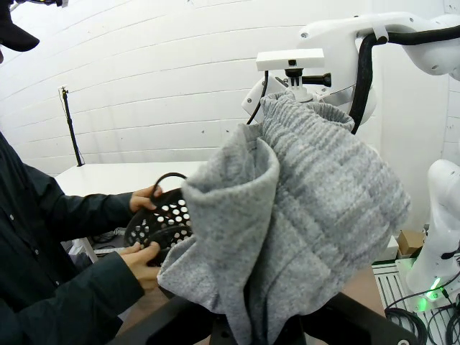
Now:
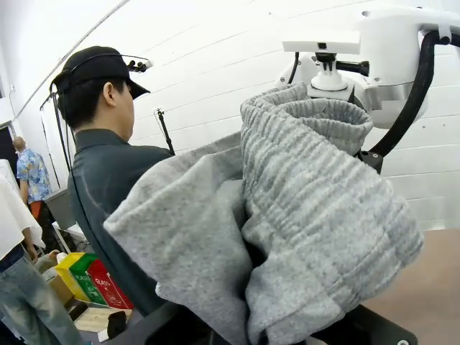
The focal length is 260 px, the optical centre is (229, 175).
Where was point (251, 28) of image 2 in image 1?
[166, 13]
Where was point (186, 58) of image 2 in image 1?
[98, 39]
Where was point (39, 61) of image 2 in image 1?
out of view
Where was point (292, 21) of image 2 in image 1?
[207, 10]
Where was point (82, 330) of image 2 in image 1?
out of view
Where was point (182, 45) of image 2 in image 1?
[97, 25]
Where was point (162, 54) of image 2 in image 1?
[77, 33]
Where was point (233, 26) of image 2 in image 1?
[149, 10]
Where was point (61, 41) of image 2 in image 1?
out of view
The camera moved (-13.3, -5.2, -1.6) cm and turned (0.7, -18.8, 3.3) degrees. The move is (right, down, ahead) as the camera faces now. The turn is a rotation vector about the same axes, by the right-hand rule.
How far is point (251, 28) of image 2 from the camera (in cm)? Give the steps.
Match in image 1: (166, 13)
Lens distortion: too large to triangulate
Depth ~ 151.3 cm
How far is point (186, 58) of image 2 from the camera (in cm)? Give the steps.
Match in image 1: (98, 39)
Lens distortion: too large to triangulate
Depth ~ 180.5 cm
